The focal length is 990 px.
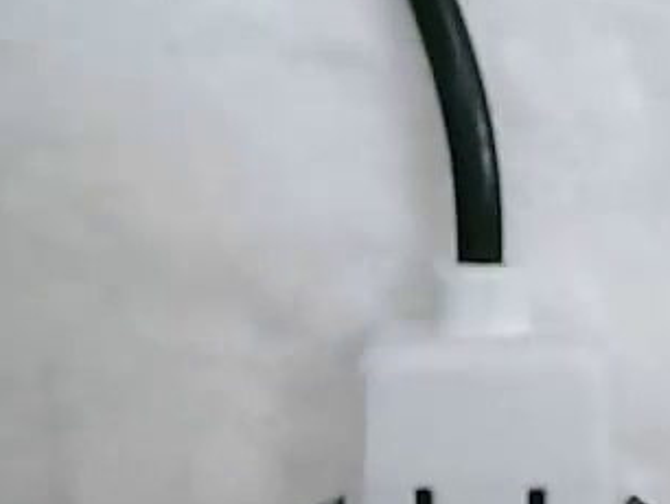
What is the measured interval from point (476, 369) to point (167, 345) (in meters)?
0.040

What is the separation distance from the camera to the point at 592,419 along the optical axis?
104 mm

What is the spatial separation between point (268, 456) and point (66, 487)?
2.7 centimetres

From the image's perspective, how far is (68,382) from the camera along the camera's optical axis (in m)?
0.126

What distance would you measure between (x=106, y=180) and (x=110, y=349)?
0.021 metres

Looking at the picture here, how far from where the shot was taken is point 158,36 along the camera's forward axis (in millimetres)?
115

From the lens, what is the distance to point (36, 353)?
126 mm

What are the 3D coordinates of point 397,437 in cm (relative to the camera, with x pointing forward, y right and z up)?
(10.8, 0.7, -2.0)

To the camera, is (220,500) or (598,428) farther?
(220,500)

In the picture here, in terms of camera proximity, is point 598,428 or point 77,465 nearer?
point 598,428

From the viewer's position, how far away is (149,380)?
12.5 cm

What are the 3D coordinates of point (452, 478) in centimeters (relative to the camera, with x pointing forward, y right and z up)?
(10.7, 1.3, -2.5)

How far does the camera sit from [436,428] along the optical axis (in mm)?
107

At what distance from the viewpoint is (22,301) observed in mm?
124

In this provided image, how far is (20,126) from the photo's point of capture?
0.390ft

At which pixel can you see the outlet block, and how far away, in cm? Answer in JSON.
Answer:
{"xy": [484, 410], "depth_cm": 10.6}

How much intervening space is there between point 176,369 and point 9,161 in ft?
0.101
